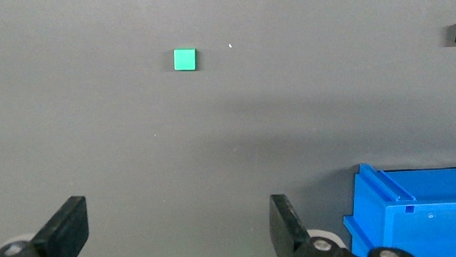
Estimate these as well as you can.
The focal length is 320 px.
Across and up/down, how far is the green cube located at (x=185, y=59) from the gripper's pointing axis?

15 mm to the left; 94 mm up.

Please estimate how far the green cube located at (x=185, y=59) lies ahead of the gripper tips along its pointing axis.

396 mm.

